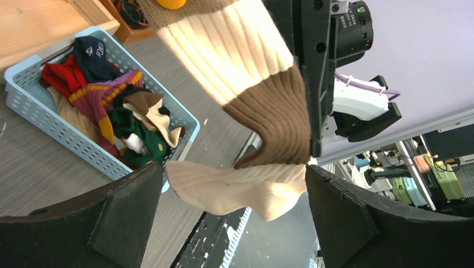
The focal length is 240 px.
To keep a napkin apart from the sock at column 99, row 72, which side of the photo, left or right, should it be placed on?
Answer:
right
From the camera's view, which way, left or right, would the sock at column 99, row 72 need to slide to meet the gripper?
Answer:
right
